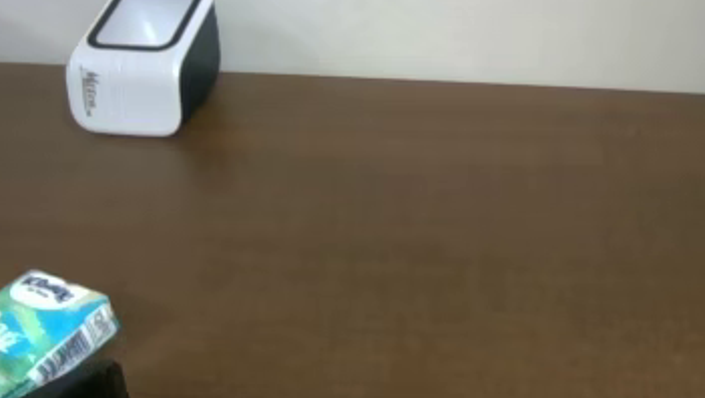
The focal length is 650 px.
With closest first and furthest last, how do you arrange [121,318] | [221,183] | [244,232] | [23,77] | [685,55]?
[121,318] → [244,232] → [221,183] → [685,55] → [23,77]

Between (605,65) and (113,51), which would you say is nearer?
(113,51)

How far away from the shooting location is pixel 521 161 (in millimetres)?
484

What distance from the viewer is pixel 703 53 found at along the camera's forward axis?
569 mm

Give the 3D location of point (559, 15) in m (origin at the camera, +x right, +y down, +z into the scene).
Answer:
(0.191, -0.170, 0.575)

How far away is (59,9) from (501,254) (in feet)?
1.66

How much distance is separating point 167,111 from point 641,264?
0.36m

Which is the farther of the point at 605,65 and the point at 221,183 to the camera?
the point at 605,65

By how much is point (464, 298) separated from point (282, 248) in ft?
0.38

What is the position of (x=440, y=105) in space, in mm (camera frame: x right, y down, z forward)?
(79, -83, 572)

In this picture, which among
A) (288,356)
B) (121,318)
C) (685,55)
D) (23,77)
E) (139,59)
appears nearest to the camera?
(288,356)

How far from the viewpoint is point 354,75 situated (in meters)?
0.64

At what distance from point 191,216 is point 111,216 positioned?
5.1 centimetres

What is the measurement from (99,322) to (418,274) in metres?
0.17

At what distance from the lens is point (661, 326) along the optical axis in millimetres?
333

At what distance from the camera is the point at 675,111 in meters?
0.55

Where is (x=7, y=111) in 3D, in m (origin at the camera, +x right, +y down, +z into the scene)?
(-0.288, -0.075, 0.587)

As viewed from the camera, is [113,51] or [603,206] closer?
[603,206]

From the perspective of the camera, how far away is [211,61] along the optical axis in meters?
0.59

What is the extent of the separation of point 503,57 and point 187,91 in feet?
0.94

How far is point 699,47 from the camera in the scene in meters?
0.57

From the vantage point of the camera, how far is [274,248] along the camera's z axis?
0.41 metres

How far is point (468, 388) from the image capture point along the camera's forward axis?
0.31 meters
